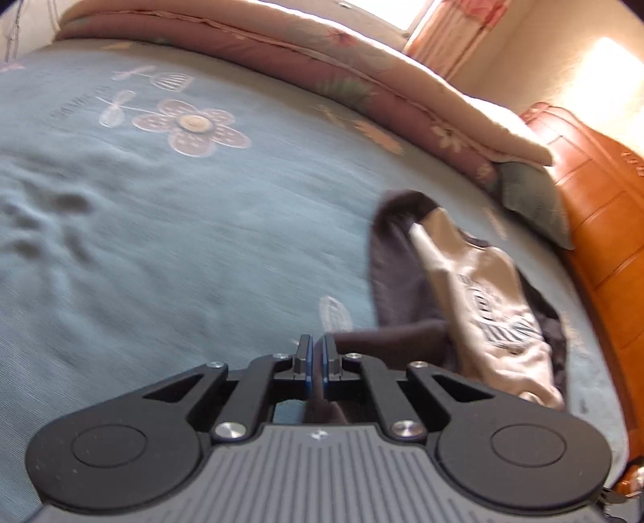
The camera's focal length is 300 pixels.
What is the distance between the camera and the surface at [402, 263]?
(A) 351 mm
(B) 133 mm
(C) 82 mm
(D) 216 mm
Answer: A
What is the distance between the camera and the surface at [237, 108]?
(A) 246 mm
(B) 449 mm
(C) 134 mm
(D) 822 mm
Answer: B
What is the distance between the camera and the surface at [268, 58]?
(A) 283 mm
(B) 428 mm
(C) 647 mm
(D) 978 mm
Answer: C
What is the distance between the camera and the surface at [278, 212]?
(A) 196 mm
(B) 319 mm
(C) 521 mm
Answer: B
What is the distance between the camera and the surface at [506, 242]?
(A) 3154 mm
(B) 1448 mm
(C) 665 mm
Answer: C
What is the distance between the camera and the surface at [110, 312]?
(A) 172 mm
(B) 86 mm
(C) 43 mm
(D) 22 mm
Answer: A
How far is the surface at [506, 242] to the surface at [110, 312]?
(A) 3488 mm
(B) 808 mm
(C) 1678 mm
(D) 7248 mm
Answer: B
